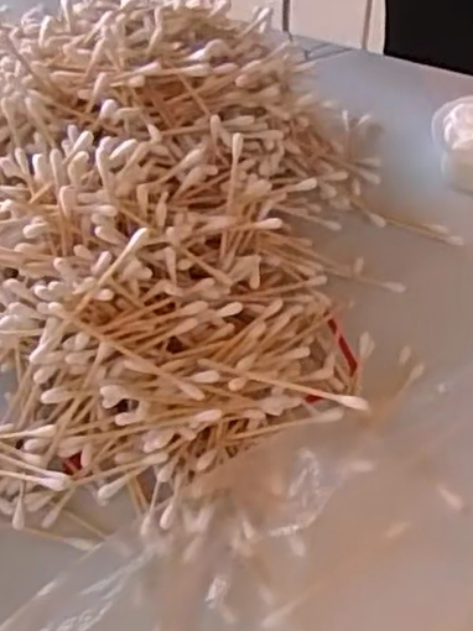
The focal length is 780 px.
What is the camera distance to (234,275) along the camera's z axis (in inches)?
14.22

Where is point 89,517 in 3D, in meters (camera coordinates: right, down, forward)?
(-0.062, 0.086, 0.326)

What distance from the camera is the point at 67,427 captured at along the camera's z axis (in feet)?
1.06

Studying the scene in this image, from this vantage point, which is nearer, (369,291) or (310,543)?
(310,543)

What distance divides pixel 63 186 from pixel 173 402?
3.99 inches

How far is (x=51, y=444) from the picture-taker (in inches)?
12.70

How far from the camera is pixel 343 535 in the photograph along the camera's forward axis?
0.31 meters

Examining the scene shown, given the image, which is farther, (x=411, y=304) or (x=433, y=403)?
(x=411, y=304)

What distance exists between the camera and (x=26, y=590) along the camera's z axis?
329mm

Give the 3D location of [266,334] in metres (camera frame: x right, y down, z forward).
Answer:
(0.013, 0.009, 0.350)

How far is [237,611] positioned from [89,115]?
22.8 cm

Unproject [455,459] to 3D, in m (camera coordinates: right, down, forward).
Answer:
(0.093, 0.062, 0.336)

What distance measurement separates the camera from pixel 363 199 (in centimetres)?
42.6

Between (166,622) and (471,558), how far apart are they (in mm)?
123

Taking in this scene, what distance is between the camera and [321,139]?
0.45 m

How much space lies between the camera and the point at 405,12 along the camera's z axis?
57.6 centimetres

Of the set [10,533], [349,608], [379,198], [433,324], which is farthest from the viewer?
[379,198]

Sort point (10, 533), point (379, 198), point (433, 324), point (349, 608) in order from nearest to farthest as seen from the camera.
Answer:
point (349, 608)
point (10, 533)
point (433, 324)
point (379, 198)

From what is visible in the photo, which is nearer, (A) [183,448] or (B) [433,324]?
(A) [183,448]

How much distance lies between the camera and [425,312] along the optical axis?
385 millimetres

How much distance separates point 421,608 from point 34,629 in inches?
5.77

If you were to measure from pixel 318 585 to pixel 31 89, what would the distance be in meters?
0.25

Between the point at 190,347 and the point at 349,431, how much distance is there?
3.09 inches
